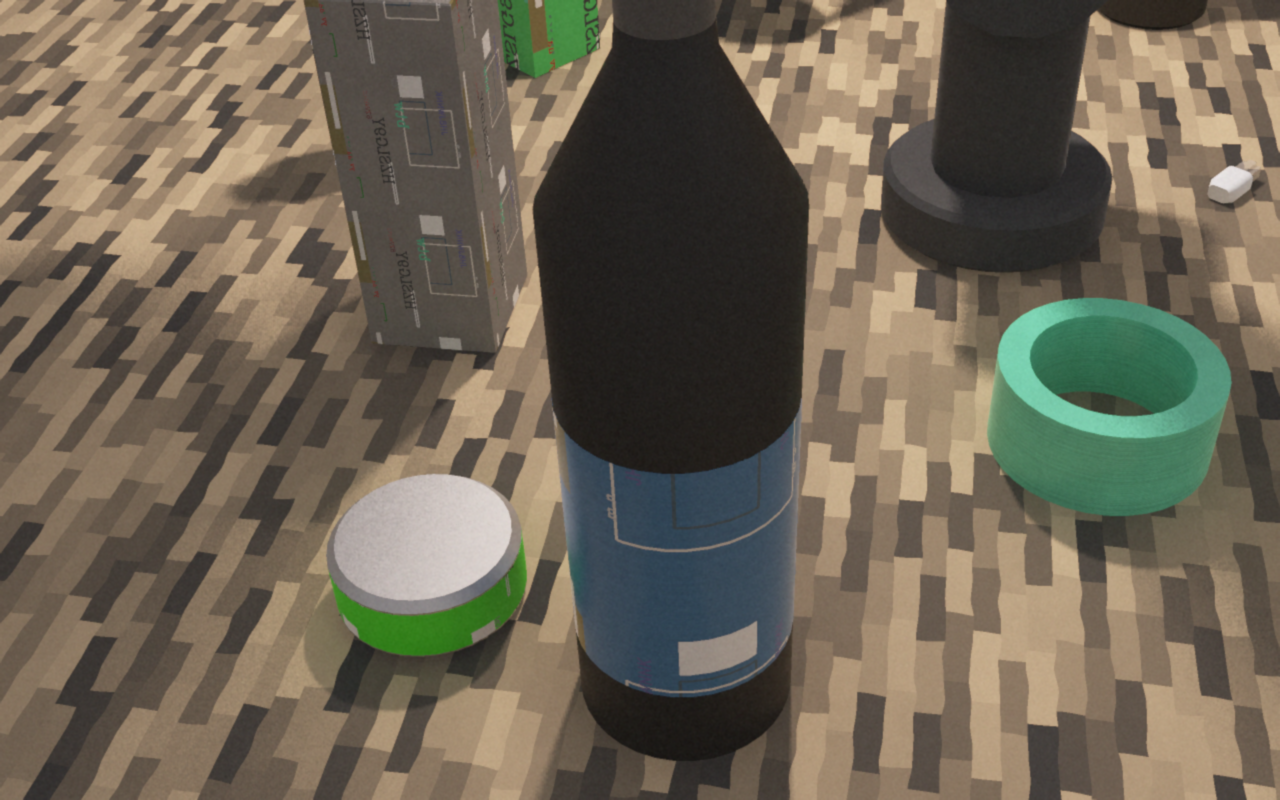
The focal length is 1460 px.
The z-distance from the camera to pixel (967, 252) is 819 millimeters.
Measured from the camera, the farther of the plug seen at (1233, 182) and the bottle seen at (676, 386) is the plug.
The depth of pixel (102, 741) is 599 millimeters.
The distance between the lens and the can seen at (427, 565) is 619 millimeters.
